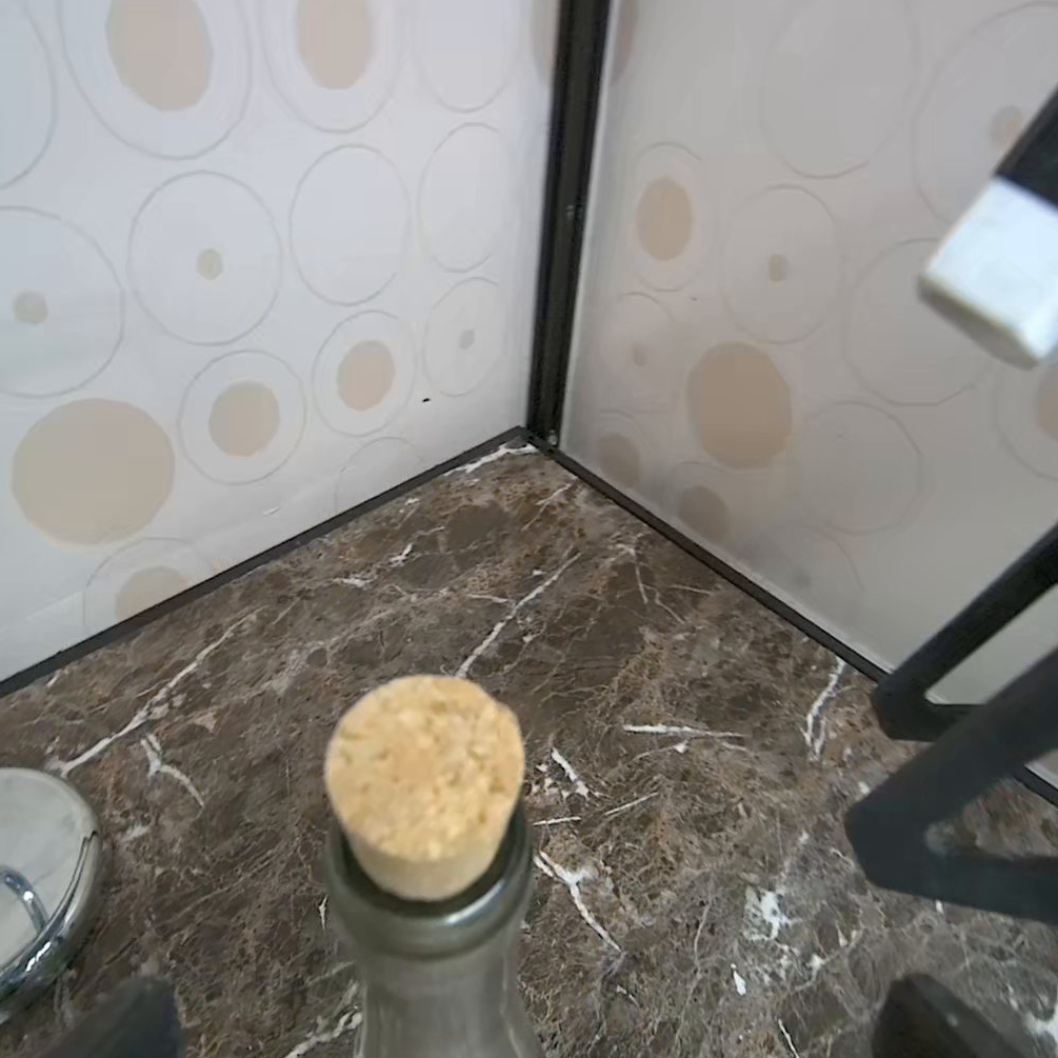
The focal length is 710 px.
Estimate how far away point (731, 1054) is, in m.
0.369
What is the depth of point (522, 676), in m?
0.525
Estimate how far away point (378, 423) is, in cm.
64.7
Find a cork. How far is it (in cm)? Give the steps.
Position in the image: (423, 794)
Edge pixels: (328, 747), (509, 818)
Span in pixels = √((509 − 328)² + (818 − 747)²) = 194 px
Actual span ≈ 2.2 cm
Distance = focal length × actual span ÷ span in pixels = 710 × 2.2 ÷ 194 = 8.1 cm
